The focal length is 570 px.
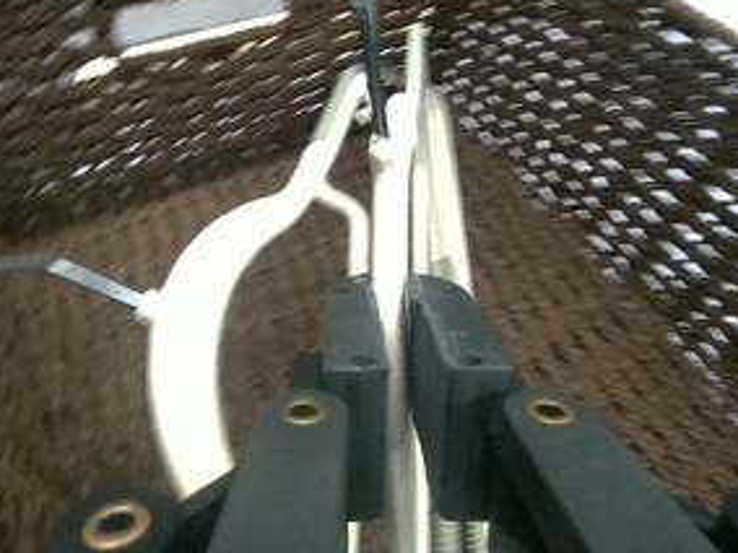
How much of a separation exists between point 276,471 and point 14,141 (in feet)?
0.780

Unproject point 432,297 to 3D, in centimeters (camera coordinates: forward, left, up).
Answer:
(10.0, -1.1, -0.4)

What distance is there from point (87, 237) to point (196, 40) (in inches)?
4.09

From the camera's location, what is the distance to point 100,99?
0.243m

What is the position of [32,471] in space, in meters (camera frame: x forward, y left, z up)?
(0.171, 0.106, -0.061)

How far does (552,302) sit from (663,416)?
2.55 inches

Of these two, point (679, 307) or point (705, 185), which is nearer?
point (705, 185)

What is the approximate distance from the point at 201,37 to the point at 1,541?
0.687 feet

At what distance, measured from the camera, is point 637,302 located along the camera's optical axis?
0.860ft

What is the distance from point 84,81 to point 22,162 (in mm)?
46

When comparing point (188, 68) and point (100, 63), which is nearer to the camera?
point (100, 63)

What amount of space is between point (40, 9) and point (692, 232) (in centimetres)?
26.5

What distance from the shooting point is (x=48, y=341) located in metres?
0.226

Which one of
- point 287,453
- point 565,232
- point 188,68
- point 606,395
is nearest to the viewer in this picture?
point 287,453

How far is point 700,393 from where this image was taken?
0.238m

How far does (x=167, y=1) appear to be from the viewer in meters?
0.233

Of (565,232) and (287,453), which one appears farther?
(565,232)

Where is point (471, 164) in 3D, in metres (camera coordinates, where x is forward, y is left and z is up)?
(0.312, -0.056, 0.061)

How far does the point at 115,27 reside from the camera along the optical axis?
226 millimetres

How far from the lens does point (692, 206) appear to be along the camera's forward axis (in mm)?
222

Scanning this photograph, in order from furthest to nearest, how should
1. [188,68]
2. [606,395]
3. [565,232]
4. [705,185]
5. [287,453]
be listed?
[565,232], [188,68], [606,395], [705,185], [287,453]

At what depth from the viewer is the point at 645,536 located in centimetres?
5.1

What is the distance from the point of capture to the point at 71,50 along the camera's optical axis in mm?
223
